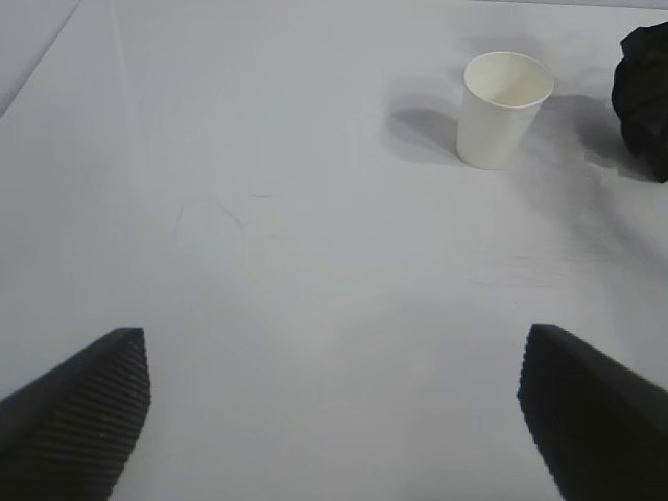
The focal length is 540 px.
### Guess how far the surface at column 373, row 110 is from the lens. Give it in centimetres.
55.2 centimetres

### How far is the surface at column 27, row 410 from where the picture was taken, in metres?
0.083 metres

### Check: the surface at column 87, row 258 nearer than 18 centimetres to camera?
no

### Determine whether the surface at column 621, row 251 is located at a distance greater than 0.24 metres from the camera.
yes

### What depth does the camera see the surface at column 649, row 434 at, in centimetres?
7.9 centimetres

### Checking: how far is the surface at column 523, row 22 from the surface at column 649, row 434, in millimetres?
660 millimetres

